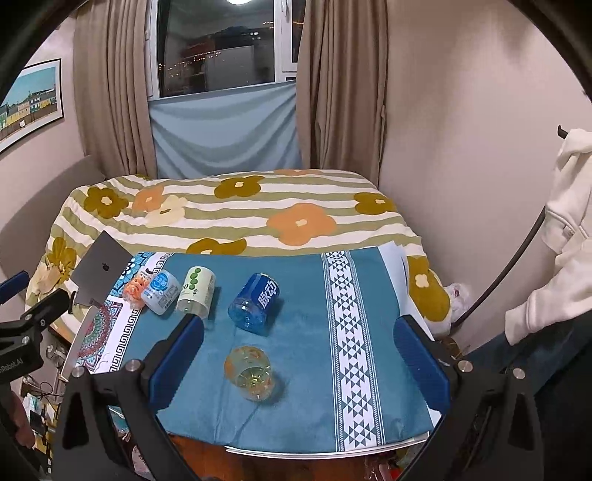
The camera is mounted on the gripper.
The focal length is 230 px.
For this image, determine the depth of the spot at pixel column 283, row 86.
around 121.5 cm
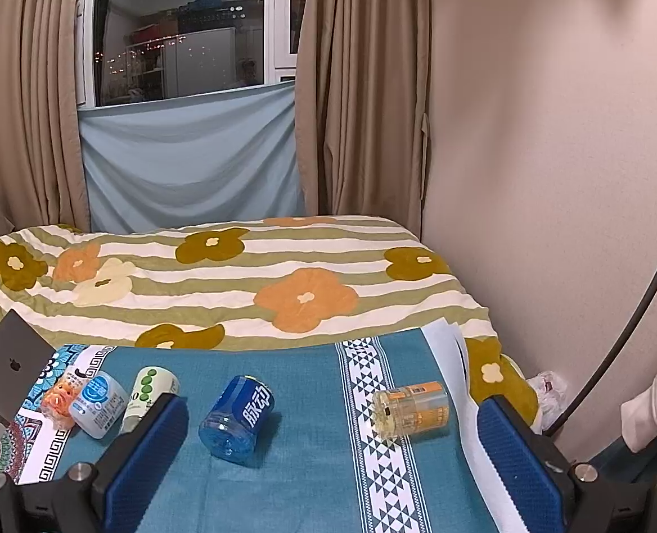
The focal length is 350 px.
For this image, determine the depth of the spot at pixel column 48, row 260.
around 107.0 cm
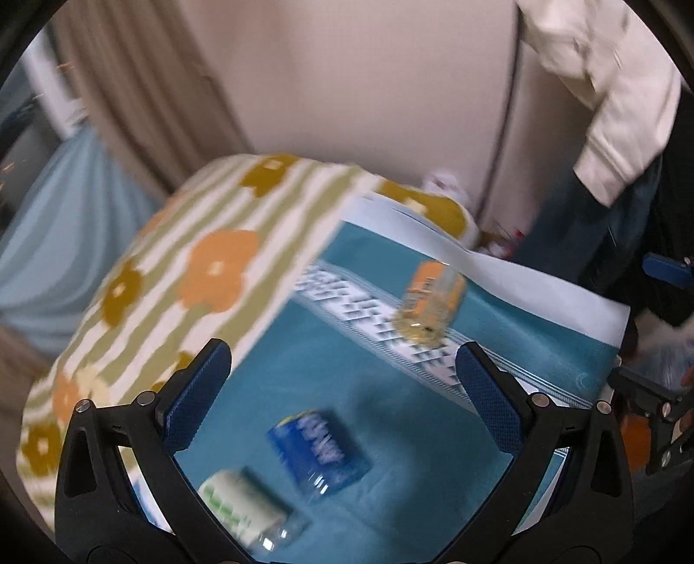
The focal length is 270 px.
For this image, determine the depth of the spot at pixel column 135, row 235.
around 108.1 cm
